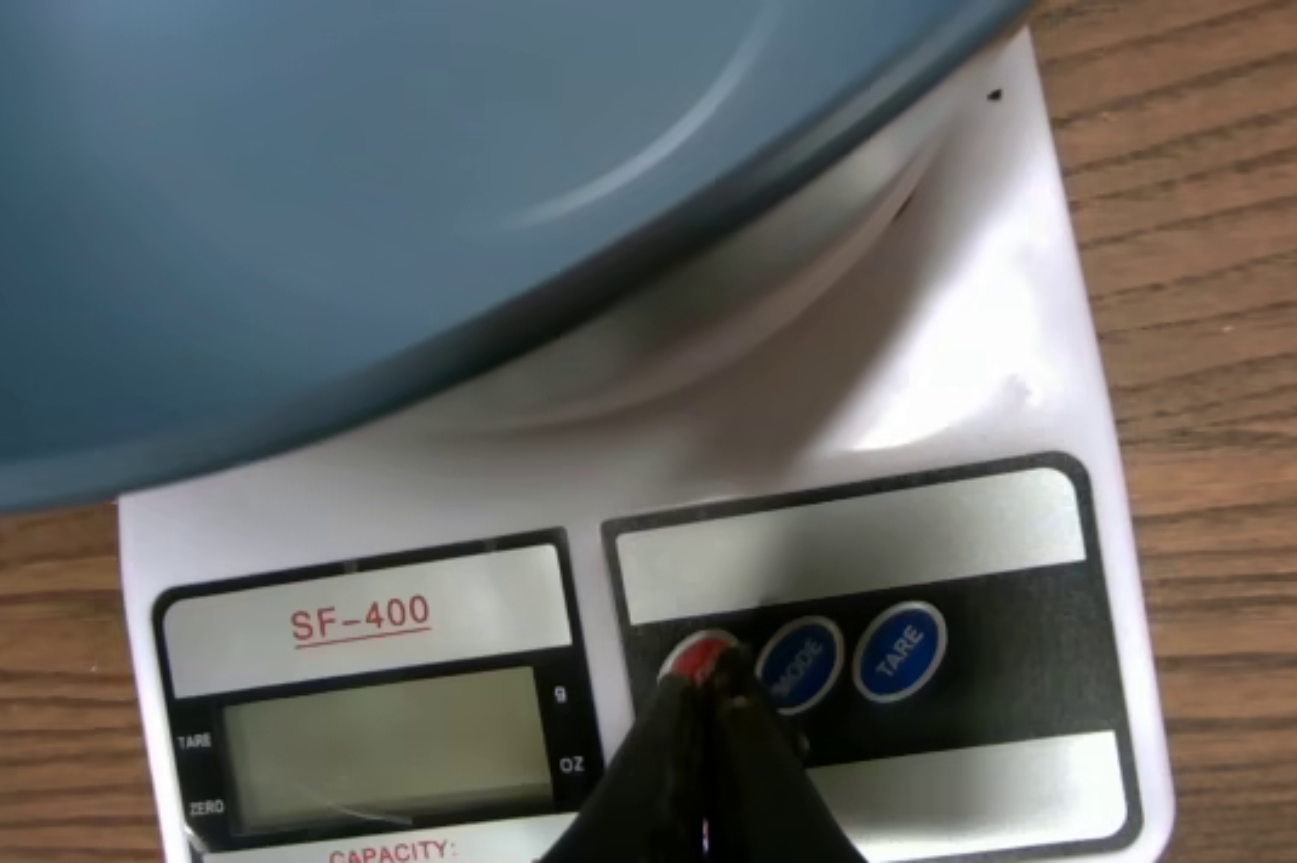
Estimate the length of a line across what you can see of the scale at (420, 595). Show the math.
Physical size ≈ 15.0 cm
Edges: (127, 603), (1116, 446)
Apparent size = sqrt((1116 - 127)^2 + (603 - 446)^2) = 1001 px
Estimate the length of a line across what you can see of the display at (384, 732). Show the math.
Physical size ≈ 2.1 cm
Edges: (378, 684), (395, 821)
Apparent size = sqrt((395 - 378)^2 + (821 - 684)^2) = 138 px
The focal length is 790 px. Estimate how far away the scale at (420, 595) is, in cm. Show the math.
Depth = focal length * physical size / apparent size = 790 * 15.0 / 1001 = 11.8 cm
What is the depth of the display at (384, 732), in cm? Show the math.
Depth = focal length * physical size / apparent size = 790 * 2.1 / 138 = 12.0 cm
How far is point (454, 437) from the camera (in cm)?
11.7
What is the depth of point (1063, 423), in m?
0.109
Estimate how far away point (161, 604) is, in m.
0.122
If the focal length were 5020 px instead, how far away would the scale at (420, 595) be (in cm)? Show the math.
Depth = focal length * physical size / apparent size = 5020 * 15.0 / 1001 = 75.2 cm
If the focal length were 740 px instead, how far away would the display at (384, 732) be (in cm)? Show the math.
Depth = focal length * physical size / apparent size = 740 * 2.1 / 138 = 11.3 cm
